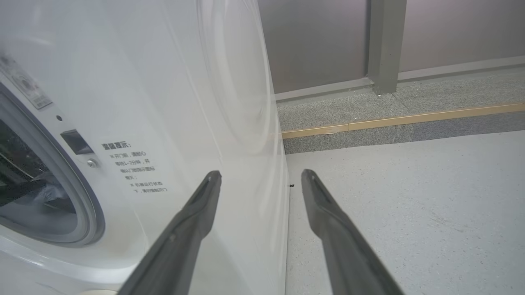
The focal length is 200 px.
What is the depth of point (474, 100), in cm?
73.1
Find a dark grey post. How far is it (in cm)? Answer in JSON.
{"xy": [385, 41], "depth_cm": 79.3}
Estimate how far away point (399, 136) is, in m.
0.794
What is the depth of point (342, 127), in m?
0.817
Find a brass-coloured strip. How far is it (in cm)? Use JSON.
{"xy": [370, 124], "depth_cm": 79.4}
